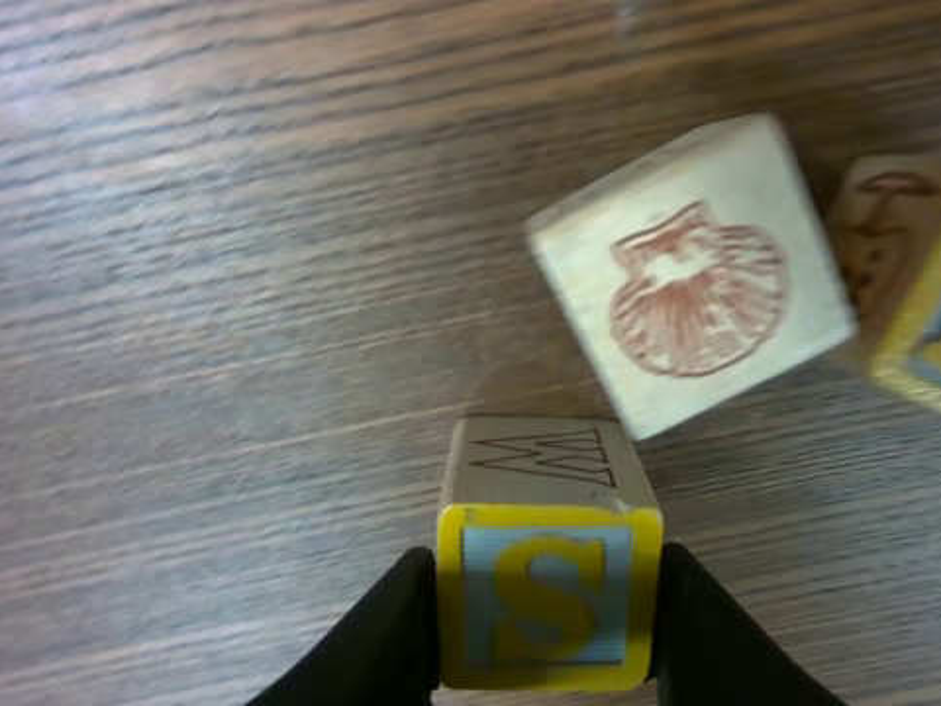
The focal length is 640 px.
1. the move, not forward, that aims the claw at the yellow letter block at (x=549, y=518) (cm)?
right by 0.1 cm, then up by 1.8 cm
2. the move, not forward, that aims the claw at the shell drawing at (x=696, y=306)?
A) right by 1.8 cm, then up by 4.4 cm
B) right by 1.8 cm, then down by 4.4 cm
A)
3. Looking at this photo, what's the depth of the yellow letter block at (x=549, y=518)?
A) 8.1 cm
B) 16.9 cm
A)
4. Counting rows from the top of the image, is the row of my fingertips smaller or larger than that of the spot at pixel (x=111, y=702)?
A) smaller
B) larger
A)
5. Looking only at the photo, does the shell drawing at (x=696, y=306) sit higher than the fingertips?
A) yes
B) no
A)
